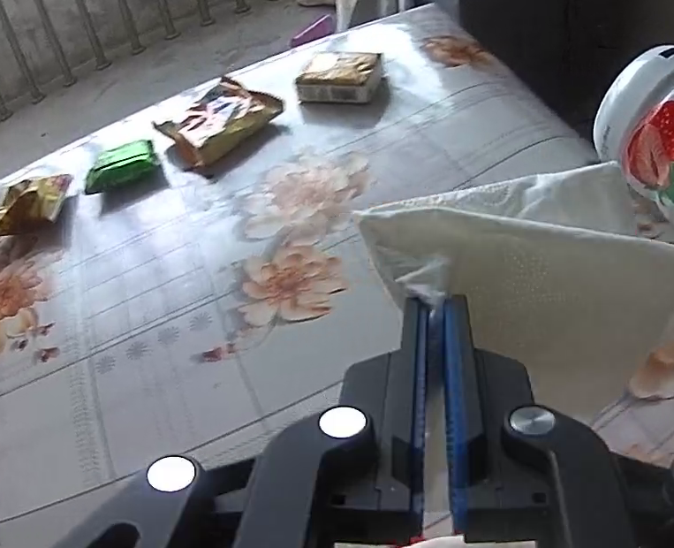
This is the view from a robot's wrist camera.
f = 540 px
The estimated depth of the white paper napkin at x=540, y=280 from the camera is 0.121 m.
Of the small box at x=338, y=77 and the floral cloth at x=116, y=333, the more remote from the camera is the small box.
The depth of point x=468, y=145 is 0.392 m.
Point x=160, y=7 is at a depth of 1.694 m.
